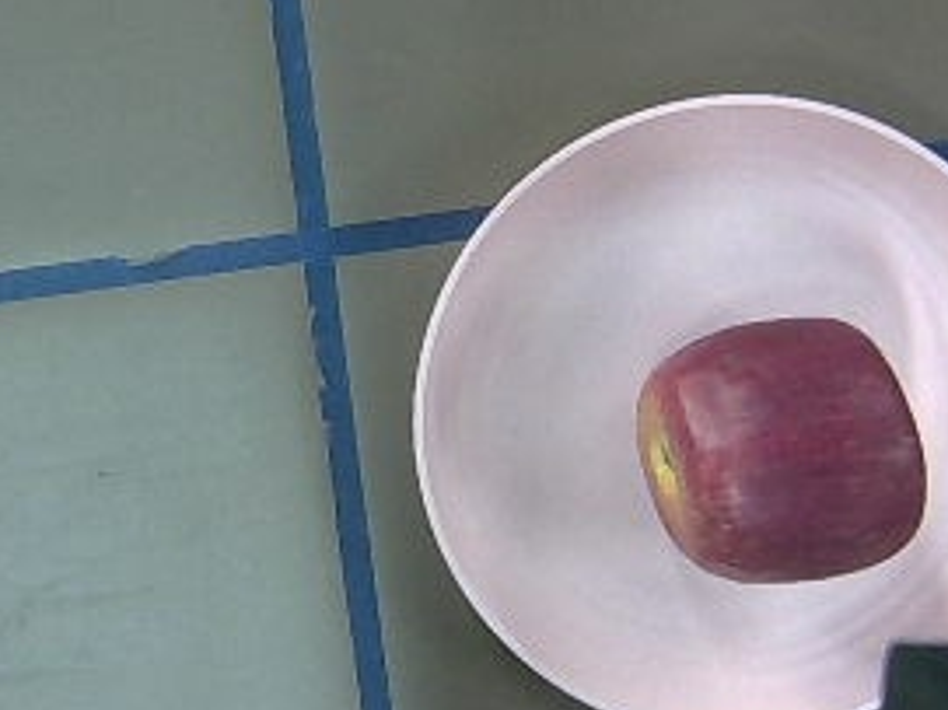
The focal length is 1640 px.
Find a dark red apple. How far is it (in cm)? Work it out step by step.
Position in the image: (788, 452)
Endpoints: (652, 496), (911, 410)
Size in pixels = √((911 - 652)² + (496 - 410)²) = 273 px
Real size ≈ 7.5 cm
Distance = focal length × real size / size in pixels = 1640 × 7.5 / 273 = 45.1 cm
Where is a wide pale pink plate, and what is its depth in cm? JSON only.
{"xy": [571, 515], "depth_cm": 51.8}
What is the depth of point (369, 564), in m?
0.53
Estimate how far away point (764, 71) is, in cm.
51.5
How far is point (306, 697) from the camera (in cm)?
53.1
